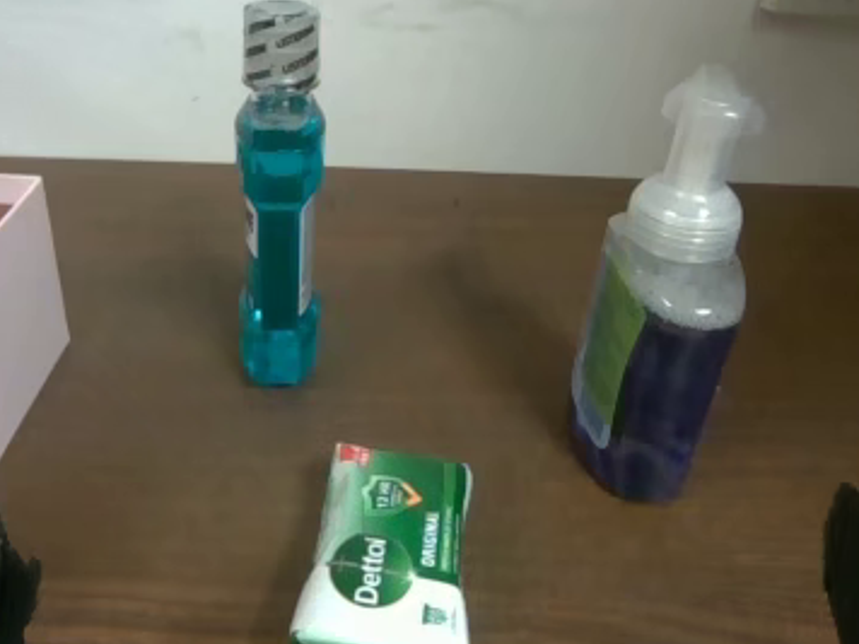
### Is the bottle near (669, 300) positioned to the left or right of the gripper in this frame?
right

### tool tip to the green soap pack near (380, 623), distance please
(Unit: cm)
16.8

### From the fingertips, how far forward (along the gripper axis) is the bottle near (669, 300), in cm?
19.0

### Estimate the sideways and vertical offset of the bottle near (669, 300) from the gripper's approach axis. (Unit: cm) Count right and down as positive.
10.5, 6.6

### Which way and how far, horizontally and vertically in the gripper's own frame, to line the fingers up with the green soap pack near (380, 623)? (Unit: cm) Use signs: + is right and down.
-0.3, 13.3

